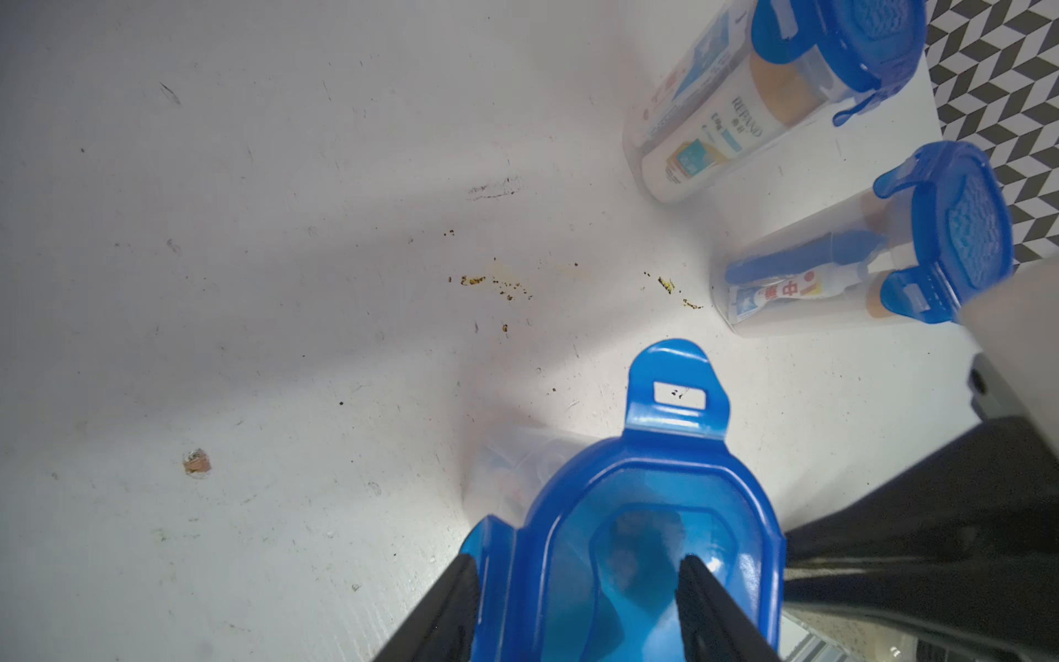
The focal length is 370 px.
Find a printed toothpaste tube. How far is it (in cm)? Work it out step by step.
Position in the image: (825, 281)
Opposite edges: (729, 305), (866, 268)
Apparent span = √((866 - 729)² + (305 - 268)²) = 142 px
Physical span ≈ 9.6 cm
Depth = focal length × physical span / apparent span = 370 × 9.6 / 142 = 25.0 cm
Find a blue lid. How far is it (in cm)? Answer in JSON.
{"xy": [652, 497], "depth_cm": 10.4}
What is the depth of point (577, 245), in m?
0.262
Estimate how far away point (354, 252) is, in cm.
20.7
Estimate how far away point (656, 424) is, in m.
0.109
